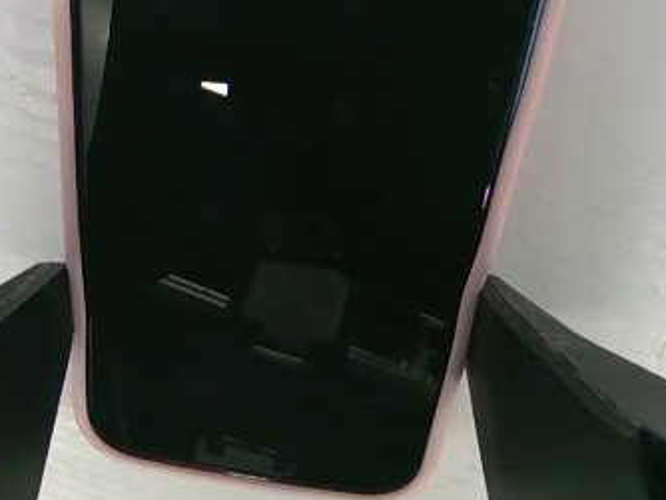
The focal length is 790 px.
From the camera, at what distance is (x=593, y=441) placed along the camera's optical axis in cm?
8.8

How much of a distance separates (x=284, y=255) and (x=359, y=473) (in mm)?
52

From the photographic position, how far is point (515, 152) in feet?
0.435

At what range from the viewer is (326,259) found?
140 mm

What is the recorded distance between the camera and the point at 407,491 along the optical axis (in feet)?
0.546

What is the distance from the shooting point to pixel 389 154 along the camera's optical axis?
0.429ft

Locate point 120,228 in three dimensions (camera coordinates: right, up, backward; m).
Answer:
(-0.038, 0.004, -0.138)

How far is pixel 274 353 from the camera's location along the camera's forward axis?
14.9 centimetres

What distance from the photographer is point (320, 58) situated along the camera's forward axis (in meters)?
0.123

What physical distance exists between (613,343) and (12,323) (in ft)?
0.369

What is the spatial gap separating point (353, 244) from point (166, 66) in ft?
0.145

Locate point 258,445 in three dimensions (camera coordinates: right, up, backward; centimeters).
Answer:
(-1.5, -3.9, -16.0)

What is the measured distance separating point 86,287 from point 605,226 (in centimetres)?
9.6

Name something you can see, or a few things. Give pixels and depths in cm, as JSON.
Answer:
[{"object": "pink phone case", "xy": [66, 10], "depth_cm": 12.1}]

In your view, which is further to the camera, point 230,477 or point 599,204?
point 230,477

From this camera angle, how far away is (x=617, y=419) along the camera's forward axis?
85mm

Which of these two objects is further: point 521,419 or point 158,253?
point 158,253
